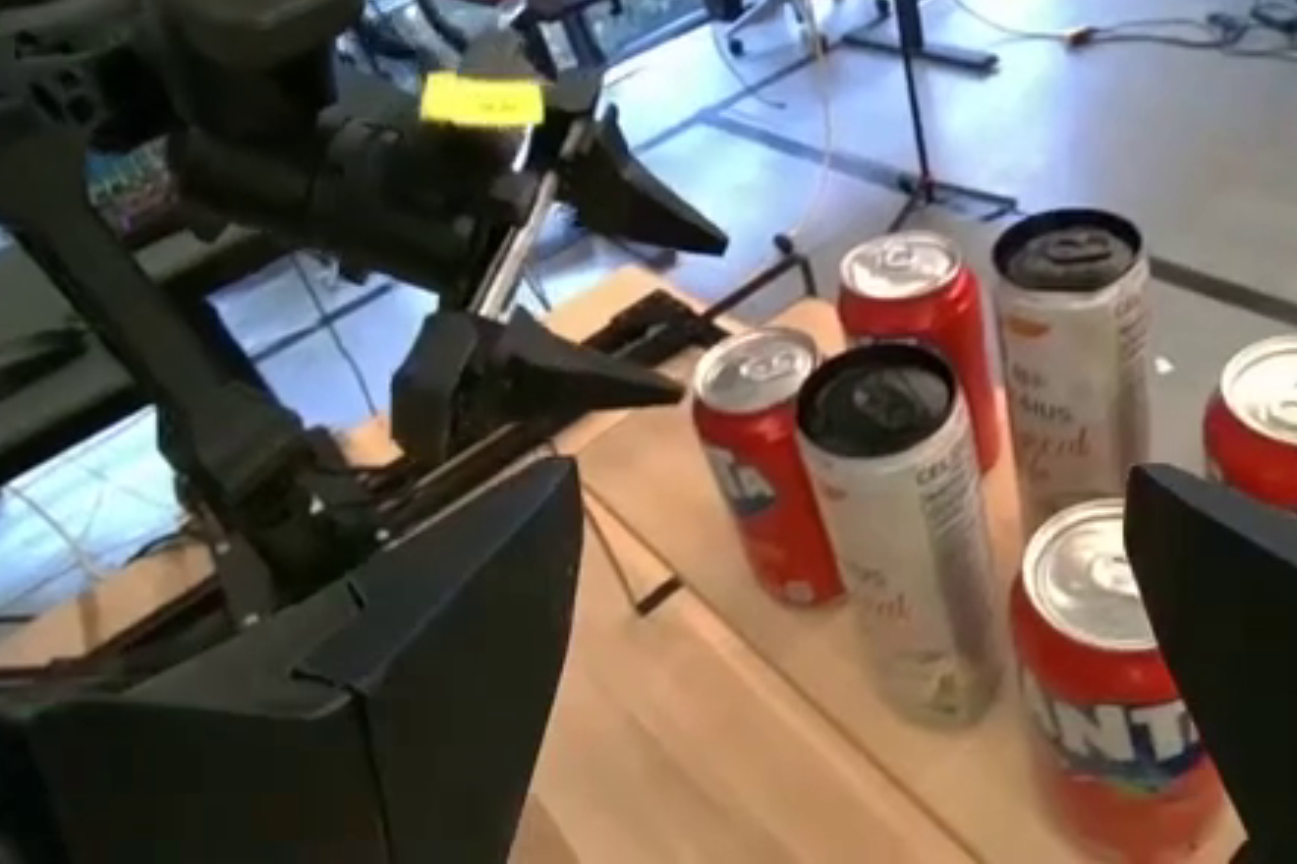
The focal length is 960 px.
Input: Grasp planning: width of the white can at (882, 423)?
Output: Around 5.1 cm.
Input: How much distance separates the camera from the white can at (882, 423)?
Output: Around 30.4 cm.
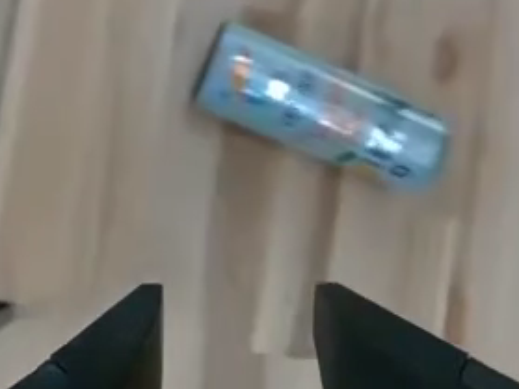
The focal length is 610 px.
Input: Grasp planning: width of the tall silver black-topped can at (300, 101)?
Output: Around 5.5 cm.
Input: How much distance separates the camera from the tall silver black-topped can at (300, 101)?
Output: Around 36.4 cm.
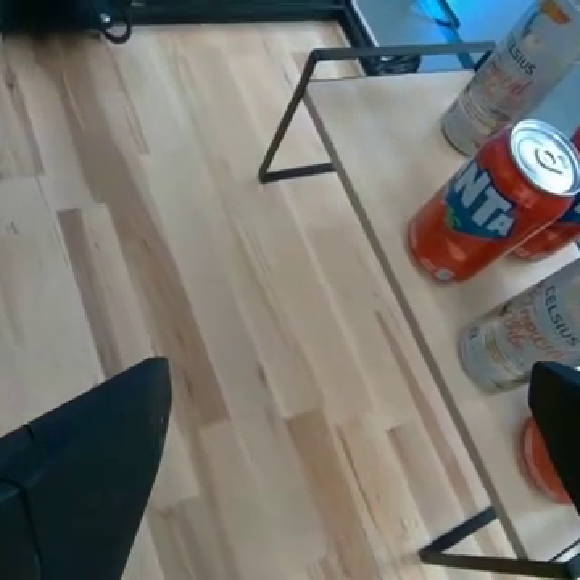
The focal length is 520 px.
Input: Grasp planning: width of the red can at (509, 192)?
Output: Around 6.0 cm.
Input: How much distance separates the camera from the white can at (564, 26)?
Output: Around 34.5 cm.
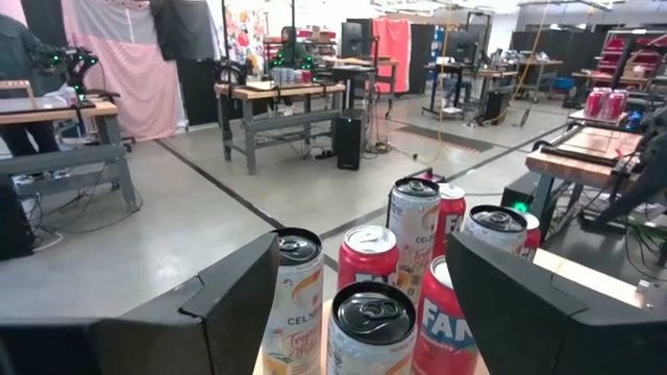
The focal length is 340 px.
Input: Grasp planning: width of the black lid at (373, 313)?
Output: Around 5.2 cm.
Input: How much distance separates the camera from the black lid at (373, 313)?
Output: Around 21.3 cm.
